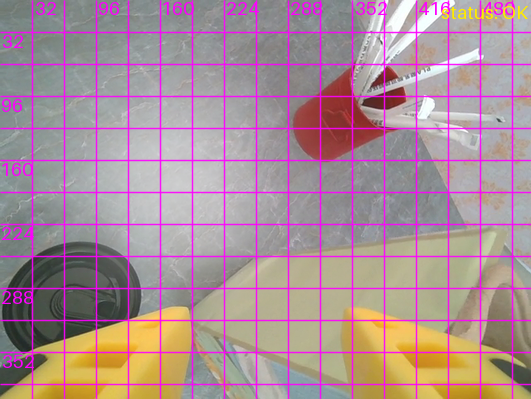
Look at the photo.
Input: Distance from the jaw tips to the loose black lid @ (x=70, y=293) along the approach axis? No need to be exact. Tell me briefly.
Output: 13 cm or so.
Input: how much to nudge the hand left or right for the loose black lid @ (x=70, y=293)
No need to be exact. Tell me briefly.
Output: Should be 15 cm left.
